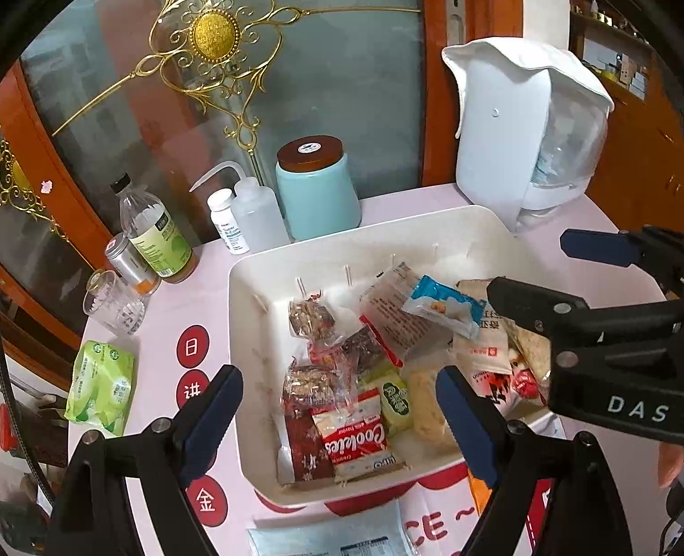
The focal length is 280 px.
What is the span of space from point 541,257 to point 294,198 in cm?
38.1

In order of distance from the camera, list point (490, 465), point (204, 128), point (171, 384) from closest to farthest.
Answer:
point (490, 465), point (171, 384), point (204, 128)

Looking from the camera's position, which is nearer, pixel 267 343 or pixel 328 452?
pixel 328 452

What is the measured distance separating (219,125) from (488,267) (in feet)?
1.393

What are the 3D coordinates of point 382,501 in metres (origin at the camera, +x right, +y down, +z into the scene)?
(0.040, 0.210, 0.198)

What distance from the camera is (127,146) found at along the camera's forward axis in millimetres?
294

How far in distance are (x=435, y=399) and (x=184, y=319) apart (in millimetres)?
342

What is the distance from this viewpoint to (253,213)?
32.7 centimetres

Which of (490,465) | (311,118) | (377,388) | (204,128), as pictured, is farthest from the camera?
(311,118)

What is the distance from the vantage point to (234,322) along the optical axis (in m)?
0.248

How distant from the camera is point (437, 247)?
1.119 ft

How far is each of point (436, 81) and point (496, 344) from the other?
0.394 metres

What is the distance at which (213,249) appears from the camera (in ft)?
1.429

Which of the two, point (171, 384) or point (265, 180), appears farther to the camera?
point (265, 180)

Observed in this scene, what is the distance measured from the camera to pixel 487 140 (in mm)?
312

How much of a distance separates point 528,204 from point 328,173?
10.74 inches

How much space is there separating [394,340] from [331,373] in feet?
0.232

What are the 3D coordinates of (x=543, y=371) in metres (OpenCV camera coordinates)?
(0.175, 0.077, 0.184)

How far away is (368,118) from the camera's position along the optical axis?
399 millimetres

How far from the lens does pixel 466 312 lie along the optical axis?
242mm

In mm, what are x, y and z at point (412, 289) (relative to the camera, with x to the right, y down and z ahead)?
(76, 12, 294)

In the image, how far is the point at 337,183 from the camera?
338mm

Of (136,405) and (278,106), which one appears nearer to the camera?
(136,405)
